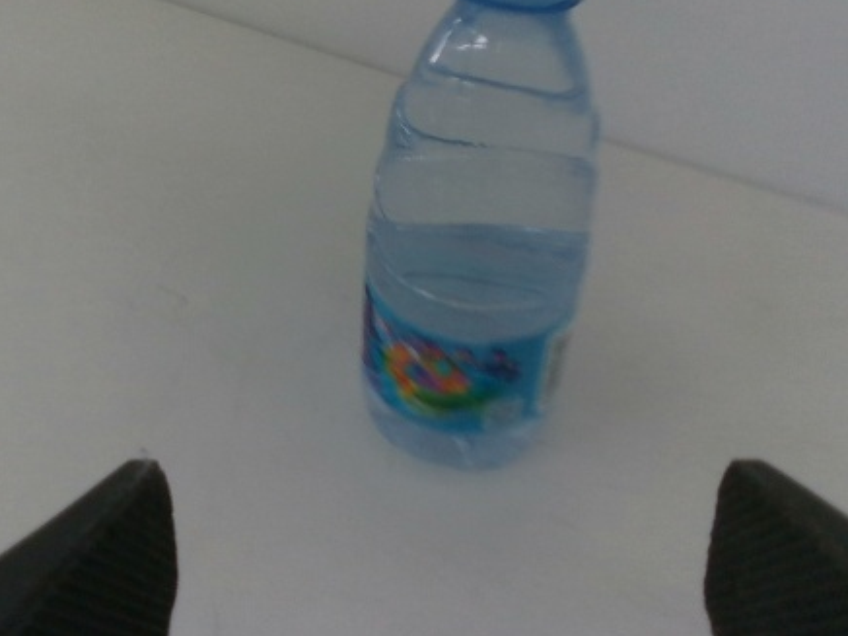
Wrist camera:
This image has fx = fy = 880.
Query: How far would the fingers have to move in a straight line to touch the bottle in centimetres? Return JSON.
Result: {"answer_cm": 13.3}
